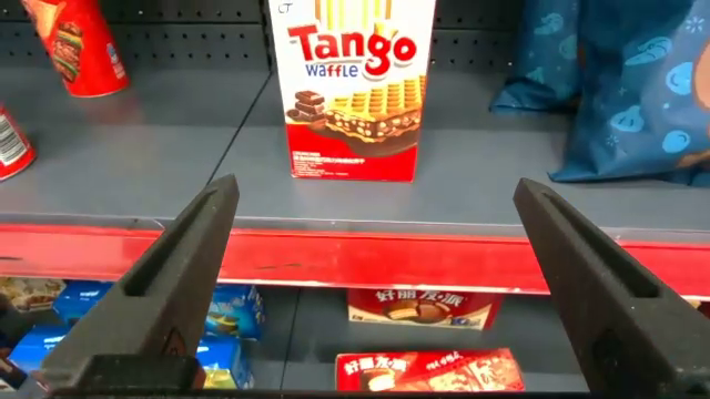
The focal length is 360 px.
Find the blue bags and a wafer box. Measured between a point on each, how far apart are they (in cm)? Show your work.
Blue bags: at (622, 89), depth ~ 27.1 cm
Wafer box: at (355, 89), depth ~ 26.4 cm
Gap in the image plane ~ 20.2 cm
Depth gap = 27.1 - 26.4 = 0.7 cm
Distance = sqrt(gap in the image plane**2 + depth gap**2) = sqrt(20.2**2 + 0.7**2) = 20.2 cm
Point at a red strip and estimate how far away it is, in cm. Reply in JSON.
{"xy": [367, 261], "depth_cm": 26.4}
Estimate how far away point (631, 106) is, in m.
0.27
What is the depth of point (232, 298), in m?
0.58
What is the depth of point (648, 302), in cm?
7.5
